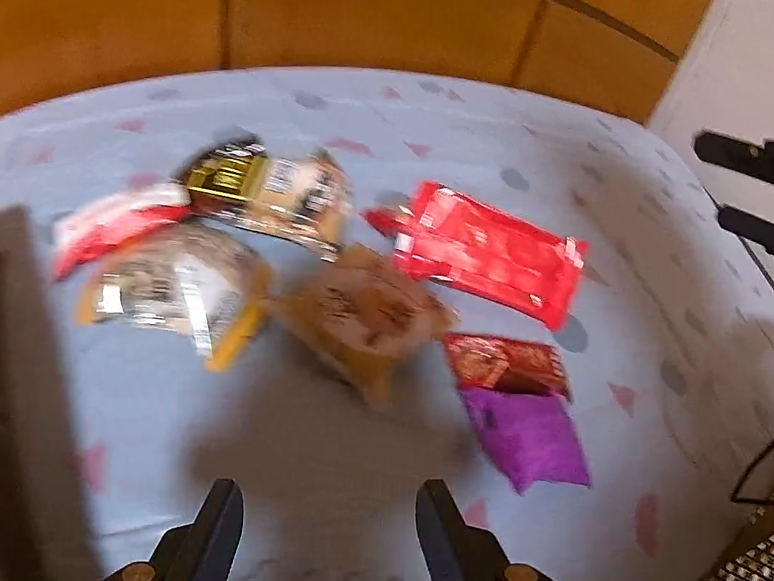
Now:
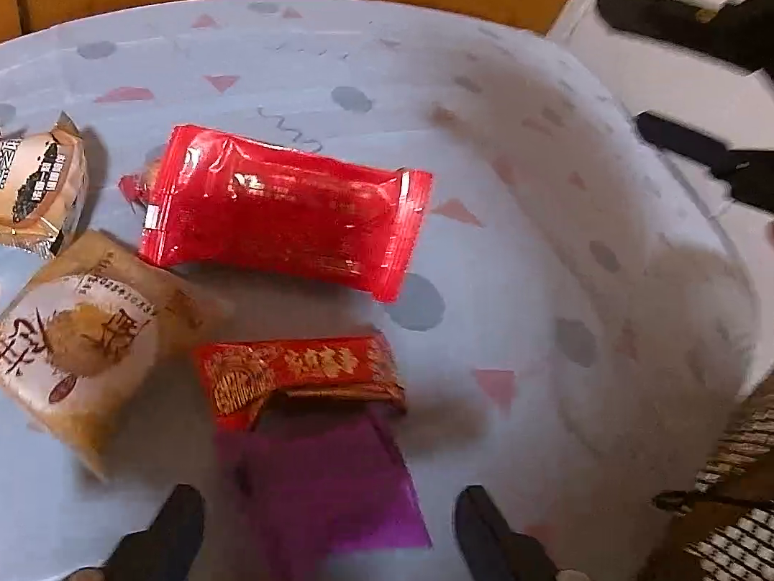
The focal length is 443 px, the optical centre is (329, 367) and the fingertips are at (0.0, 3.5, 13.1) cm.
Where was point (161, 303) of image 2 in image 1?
[421, 301]
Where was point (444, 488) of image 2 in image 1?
[597, 453]
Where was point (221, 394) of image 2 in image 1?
[463, 366]
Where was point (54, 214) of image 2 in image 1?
[329, 223]
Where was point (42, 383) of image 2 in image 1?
[359, 332]
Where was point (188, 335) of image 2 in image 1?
[440, 326]
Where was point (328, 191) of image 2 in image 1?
[525, 246]
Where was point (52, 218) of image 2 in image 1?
[327, 226]
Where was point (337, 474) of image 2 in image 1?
[541, 425]
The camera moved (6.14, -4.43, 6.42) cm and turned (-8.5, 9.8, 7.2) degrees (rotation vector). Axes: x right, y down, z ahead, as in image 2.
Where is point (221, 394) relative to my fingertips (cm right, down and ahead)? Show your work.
Same point in image 1: (463, 366)
Lens distortion: small
With the camera's turn undone = (463, 366) rotated by (8.5, -9.8, -7.2) degrees = (380, 289)
Parallax in x = 380 - 221 = 159 px
Pixels from centre = 380 - 329 = 51 px
Depth = (focal length * move right - pixels from centre * move ahead) / parallax = (443 * 6.14 - 51 * 6.42) / 159 = (2720.02 - 327.42) / 159 = 2392.6 / 159 = 15.0 cm
Right of the camera = (x - centre x) * depth / focal length = (221 - 329) * 15.0 / 443 = -3.7 cm
Down from the camera = (y - centre y) * depth / focal length = (394 - 367) * 15.0 / 443 = 0.9 cm
Offset = (right, down, depth) - fingertips = (-3.7, 0.9, 15.0) - (0.0, 3.5, 13.1) = (-3.7, -2.6, 1.9) cm
If I closed now, would that point be between the fingertips? no
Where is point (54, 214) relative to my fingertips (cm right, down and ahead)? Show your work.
Same point in image 1: (329, 223)
Lens distortion: too large to triangulate
Estimated depth: about 14.8 cm
Right of the camera: about -11.3 cm
Down from the camera: about -6.3 cm
Offset = (right, down, depth) - fingertips = (-11.3, -6.3, 14.8) - (0.0, 3.5, 13.1) = (-11.3, -9.8, 1.7) cm
If I closed now, would that point be between the fingertips? no
